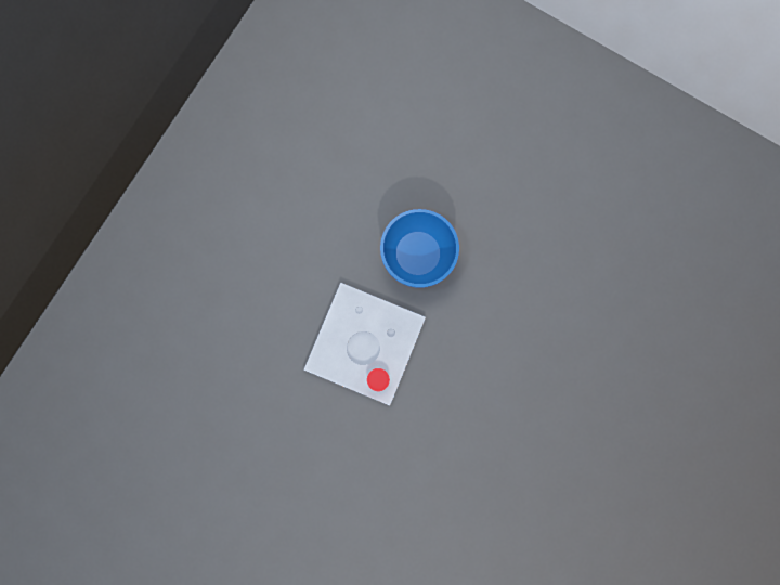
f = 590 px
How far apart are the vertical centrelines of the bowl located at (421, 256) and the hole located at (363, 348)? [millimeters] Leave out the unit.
150
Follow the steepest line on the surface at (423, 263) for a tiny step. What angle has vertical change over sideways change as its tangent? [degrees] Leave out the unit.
0
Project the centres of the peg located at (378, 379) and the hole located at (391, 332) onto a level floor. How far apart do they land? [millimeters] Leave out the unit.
65
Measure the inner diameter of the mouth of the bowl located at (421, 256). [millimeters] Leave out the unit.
95
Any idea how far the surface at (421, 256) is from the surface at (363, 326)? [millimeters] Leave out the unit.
126
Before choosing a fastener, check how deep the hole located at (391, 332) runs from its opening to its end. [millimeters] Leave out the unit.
5
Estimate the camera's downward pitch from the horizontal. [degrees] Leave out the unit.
84
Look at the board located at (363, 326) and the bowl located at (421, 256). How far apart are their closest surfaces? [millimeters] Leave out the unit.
35
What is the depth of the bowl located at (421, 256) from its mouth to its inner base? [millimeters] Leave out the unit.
41
